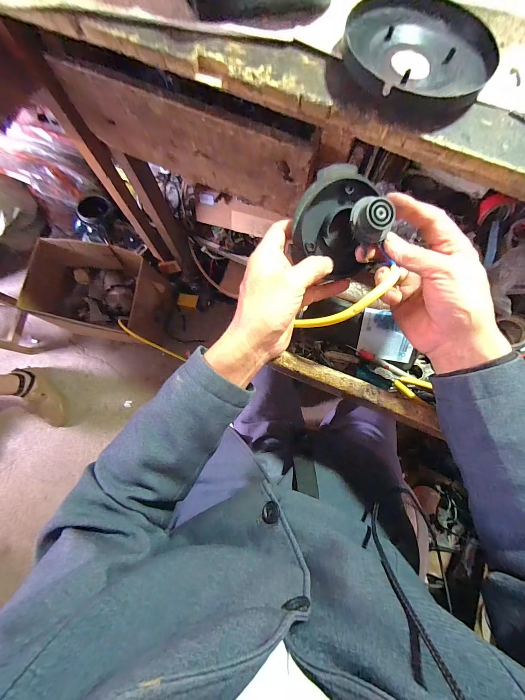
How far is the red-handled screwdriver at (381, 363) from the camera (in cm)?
38.5
